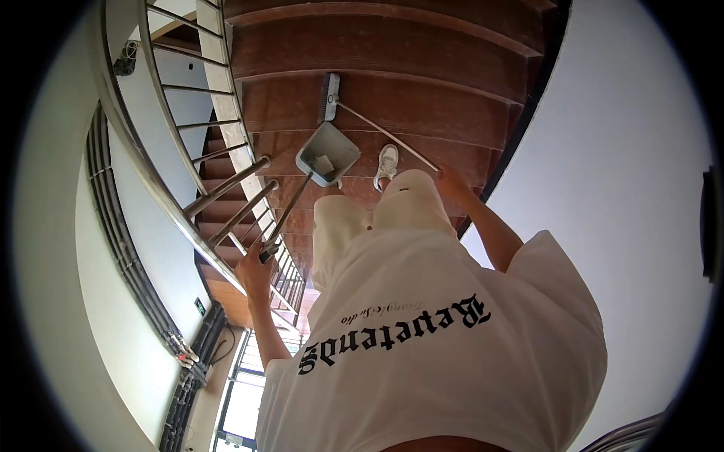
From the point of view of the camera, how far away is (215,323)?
11.990 ft

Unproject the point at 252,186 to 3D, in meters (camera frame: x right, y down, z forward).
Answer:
(-0.835, -0.283, 1.532)

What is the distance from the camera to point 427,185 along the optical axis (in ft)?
2.44

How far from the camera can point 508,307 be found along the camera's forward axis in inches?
8.78

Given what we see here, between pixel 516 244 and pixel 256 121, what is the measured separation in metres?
1.41

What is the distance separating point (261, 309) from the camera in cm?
46.7

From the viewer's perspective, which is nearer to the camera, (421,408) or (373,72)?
(421,408)

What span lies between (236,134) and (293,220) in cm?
116.0

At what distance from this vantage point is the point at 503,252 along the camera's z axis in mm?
446

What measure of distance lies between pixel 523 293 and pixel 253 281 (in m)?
0.52

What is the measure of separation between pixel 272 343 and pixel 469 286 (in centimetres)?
43.2

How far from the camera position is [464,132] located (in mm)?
1263

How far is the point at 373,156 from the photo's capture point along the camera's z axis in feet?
4.68

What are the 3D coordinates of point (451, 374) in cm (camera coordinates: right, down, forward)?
(8.1, 14.4, 17.8)

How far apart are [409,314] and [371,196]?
152.2cm

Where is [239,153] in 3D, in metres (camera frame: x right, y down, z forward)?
(-0.854, -0.478, 1.331)

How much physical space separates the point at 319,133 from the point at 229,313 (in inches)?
170.82

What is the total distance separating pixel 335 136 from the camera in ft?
3.79

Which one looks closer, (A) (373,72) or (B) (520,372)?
(B) (520,372)

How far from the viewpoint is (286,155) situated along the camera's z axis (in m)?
1.50
